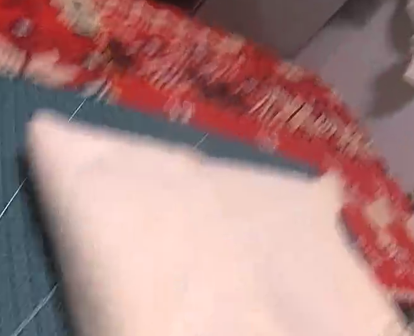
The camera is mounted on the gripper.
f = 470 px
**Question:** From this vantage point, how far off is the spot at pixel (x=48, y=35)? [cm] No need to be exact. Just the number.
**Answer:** 38

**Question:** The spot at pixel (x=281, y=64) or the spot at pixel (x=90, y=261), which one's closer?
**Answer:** spot at pixel (x=90, y=261)

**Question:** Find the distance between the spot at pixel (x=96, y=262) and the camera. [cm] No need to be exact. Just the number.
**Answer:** 22

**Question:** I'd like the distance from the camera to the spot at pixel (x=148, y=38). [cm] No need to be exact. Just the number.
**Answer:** 50

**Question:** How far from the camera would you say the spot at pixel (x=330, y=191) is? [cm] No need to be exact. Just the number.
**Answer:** 45

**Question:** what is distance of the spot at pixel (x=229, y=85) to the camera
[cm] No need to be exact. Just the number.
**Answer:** 54

